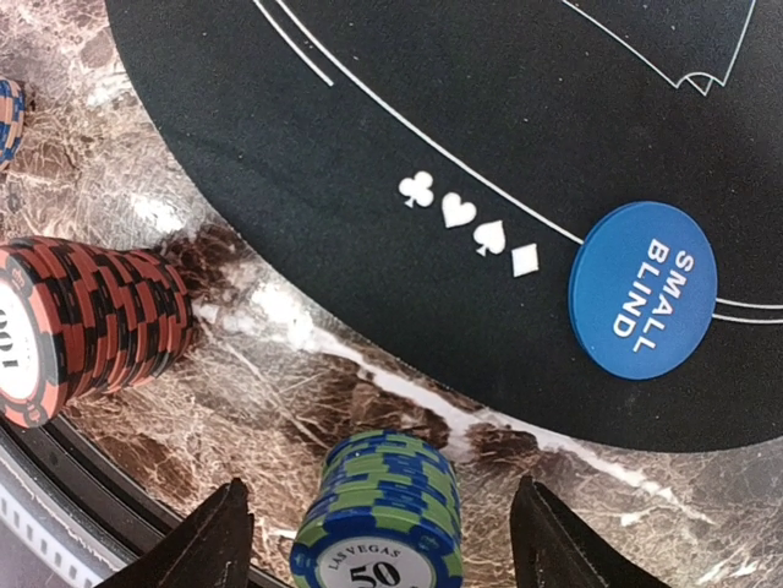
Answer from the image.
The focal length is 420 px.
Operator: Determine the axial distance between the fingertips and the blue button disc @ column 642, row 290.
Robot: 2.6 centimetres
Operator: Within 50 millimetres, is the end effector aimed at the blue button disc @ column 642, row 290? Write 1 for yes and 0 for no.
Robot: 0
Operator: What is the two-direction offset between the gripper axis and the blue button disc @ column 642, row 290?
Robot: 6.9 centimetres right and 4.7 centimetres up
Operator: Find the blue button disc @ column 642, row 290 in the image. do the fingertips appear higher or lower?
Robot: lower
